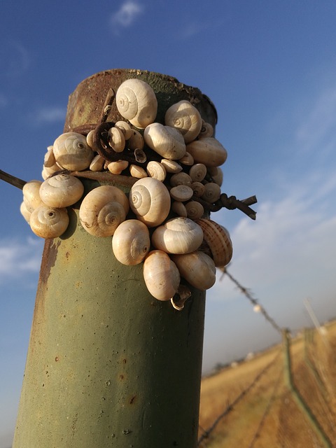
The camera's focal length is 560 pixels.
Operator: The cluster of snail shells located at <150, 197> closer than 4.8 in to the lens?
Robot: no
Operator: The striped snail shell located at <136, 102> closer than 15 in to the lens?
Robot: yes
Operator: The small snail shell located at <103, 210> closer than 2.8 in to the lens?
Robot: no
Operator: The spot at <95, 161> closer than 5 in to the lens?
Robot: no
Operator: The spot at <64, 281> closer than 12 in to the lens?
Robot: yes
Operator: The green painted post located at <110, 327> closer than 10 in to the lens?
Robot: yes
